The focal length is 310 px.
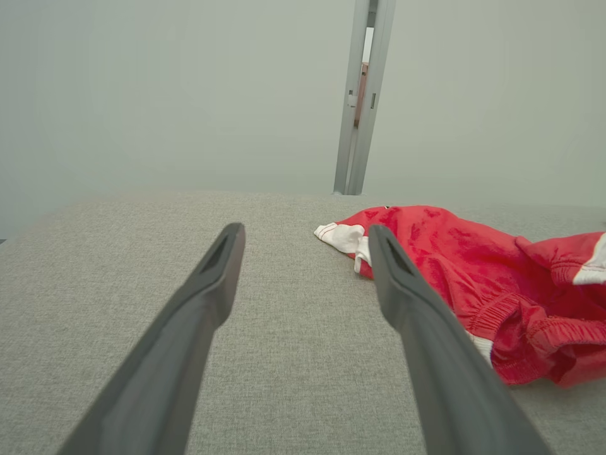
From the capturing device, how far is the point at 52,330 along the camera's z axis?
0.793ft

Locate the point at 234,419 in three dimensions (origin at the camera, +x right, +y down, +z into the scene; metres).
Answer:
(-0.044, 0.124, 0.199)

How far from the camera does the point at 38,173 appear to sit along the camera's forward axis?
76.0 cm

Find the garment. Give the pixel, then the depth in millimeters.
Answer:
[499, 284], 269 millimeters

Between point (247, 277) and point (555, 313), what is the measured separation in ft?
0.833

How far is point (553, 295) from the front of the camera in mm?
236

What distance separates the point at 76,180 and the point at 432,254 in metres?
0.881

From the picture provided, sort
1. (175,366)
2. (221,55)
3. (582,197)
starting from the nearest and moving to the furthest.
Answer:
(175,366) < (221,55) < (582,197)

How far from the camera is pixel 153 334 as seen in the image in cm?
6.6

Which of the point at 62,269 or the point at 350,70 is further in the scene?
the point at 350,70

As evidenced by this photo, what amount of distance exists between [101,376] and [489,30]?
912mm

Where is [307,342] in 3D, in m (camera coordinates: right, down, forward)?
(0.004, 0.091, 0.249)

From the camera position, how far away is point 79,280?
293mm

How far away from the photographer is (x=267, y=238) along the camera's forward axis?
36.8 centimetres

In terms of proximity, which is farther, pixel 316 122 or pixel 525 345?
pixel 316 122

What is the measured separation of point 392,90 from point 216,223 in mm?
563

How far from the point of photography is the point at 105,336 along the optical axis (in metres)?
0.240

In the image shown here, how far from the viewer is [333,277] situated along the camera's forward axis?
314 millimetres
